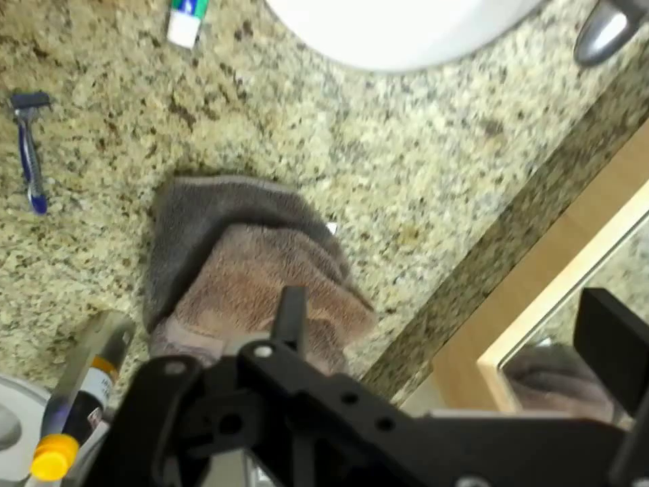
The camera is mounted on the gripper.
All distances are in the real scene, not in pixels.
[request] How much is the distance from the point at (443,423) to the point at (284,24)? A rough figure will do.
[reply] The distance is about 44 centimeters.
[request] If I'm looking through this camera, how far away is the point at (137,115)? A rough figure will do.
[reply] Its depth is about 49 centimeters.
[request] How far is the point at (604,464) from me, looking through this camera? A rough figure will do.
[reply] Approximately 8 centimeters.
